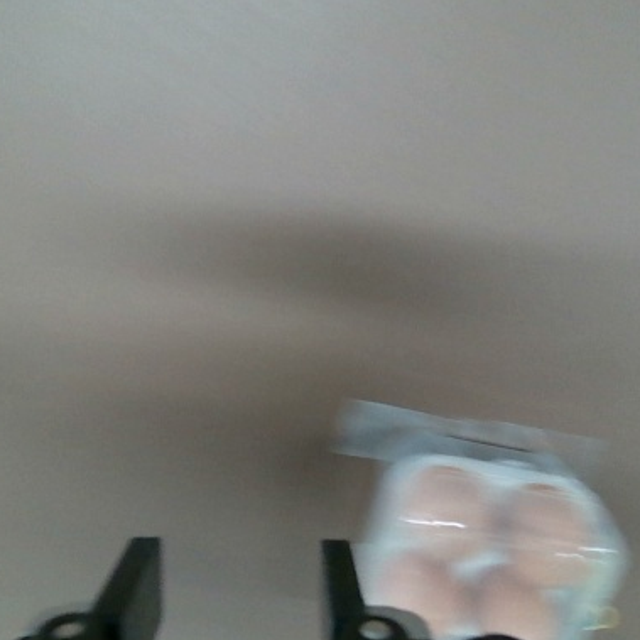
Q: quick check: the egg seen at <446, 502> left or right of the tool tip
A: right
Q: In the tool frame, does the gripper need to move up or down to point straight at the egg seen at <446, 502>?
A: down
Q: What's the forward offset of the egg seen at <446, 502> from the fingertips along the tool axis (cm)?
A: 13.0
